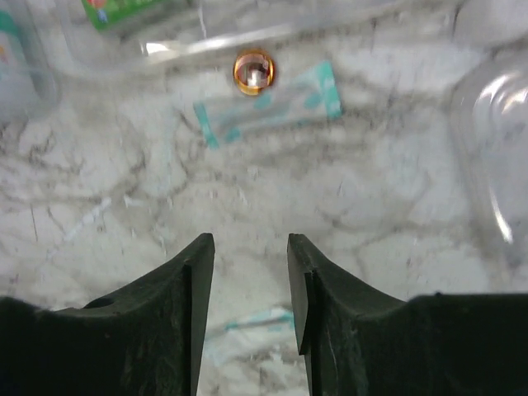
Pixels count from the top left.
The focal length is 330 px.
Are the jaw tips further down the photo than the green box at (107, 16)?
yes
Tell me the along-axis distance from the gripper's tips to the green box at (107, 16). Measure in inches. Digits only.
4.8
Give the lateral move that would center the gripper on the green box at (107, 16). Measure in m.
left 0.083
